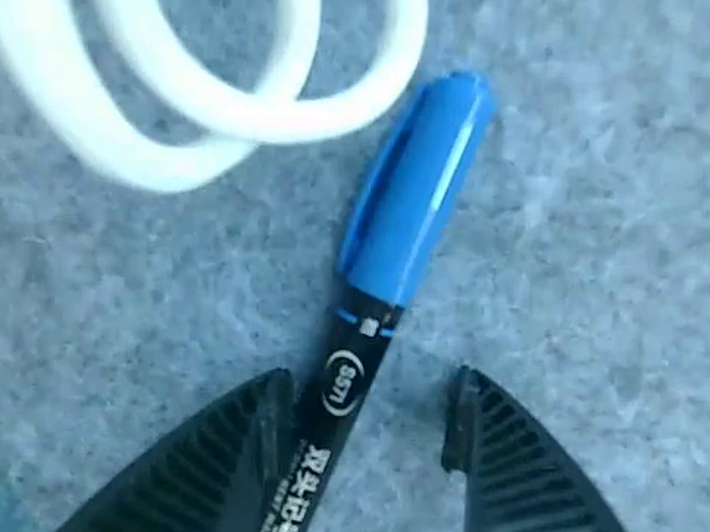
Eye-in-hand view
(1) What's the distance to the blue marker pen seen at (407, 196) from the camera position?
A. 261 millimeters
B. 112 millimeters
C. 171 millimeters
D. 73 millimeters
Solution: B
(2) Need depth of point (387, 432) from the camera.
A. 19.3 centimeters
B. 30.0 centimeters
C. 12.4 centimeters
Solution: C
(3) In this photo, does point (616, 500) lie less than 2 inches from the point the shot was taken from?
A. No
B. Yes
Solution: A
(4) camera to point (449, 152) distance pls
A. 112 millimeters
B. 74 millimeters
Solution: A
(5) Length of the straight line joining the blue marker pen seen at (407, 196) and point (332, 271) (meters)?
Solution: 0.021 meters
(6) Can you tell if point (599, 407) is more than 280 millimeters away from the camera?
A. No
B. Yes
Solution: A
